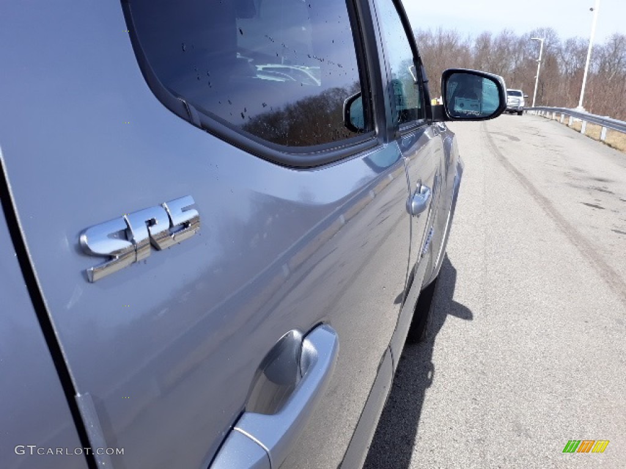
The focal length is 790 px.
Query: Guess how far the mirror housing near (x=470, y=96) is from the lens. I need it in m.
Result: 2.602 m
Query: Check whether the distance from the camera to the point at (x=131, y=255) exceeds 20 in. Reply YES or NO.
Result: YES
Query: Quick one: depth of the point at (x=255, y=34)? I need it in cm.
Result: 143.9 cm
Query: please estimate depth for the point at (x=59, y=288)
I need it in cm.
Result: 99.3 cm
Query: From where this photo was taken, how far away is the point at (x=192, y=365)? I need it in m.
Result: 1.079 m
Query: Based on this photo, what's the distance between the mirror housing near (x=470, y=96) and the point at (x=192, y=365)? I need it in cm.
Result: 178.6 cm
